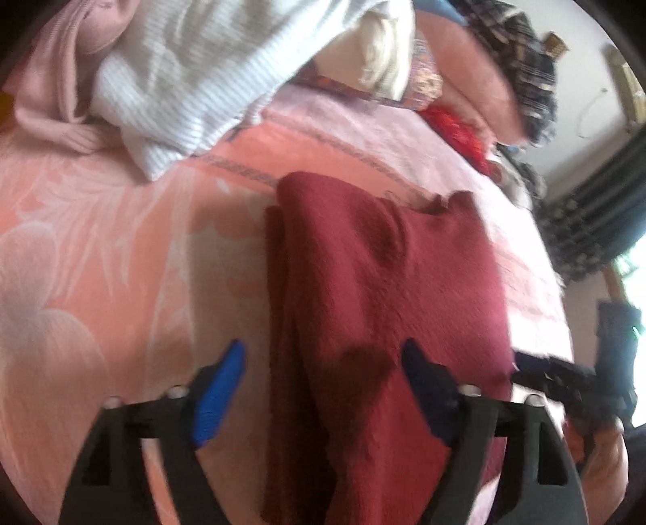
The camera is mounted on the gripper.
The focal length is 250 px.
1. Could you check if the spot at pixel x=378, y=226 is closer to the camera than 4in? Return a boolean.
false
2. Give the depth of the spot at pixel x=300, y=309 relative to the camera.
I'd estimate 13.5cm.
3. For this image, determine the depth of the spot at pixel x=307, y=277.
Its depth is about 13.6cm.
